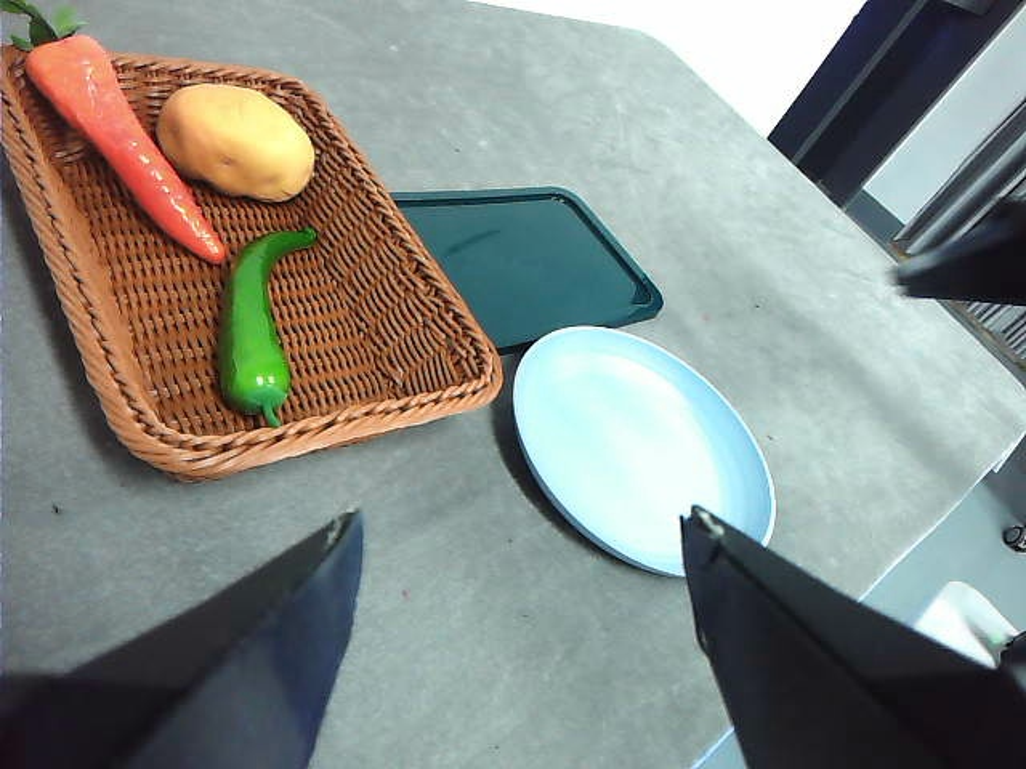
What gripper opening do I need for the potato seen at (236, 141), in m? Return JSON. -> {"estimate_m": 0.064}
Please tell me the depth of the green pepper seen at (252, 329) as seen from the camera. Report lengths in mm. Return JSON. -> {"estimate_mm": 371}
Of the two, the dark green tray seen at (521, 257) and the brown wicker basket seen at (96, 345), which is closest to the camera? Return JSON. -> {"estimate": "brown wicker basket"}
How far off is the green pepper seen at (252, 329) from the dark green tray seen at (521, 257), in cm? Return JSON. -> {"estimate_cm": 27.2}
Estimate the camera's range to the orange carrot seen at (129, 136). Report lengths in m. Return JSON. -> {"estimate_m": 0.394}
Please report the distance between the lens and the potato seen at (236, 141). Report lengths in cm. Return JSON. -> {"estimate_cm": 43.1}
